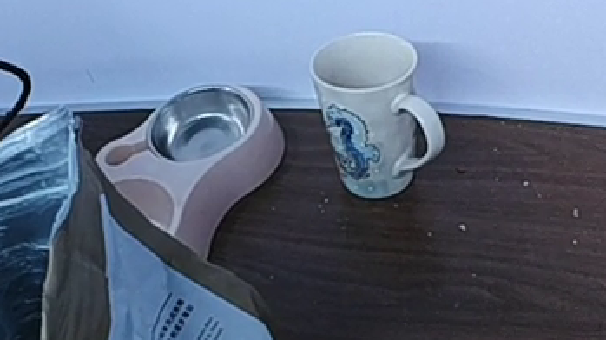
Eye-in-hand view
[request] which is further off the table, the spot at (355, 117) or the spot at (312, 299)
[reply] It's the spot at (355, 117).
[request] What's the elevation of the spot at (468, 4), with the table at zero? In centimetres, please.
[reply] Its height is 12.1 centimeters.
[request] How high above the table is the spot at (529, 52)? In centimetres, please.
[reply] It's 6.7 centimeters up.
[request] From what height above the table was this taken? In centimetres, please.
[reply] It's 42.5 centimeters up.
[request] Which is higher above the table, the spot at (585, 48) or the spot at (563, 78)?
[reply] It's the spot at (585, 48).
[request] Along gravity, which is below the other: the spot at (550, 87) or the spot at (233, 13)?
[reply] The spot at (550, 87) is lower.
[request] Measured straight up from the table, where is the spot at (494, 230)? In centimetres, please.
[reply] Its height is 0.0 centimeters.
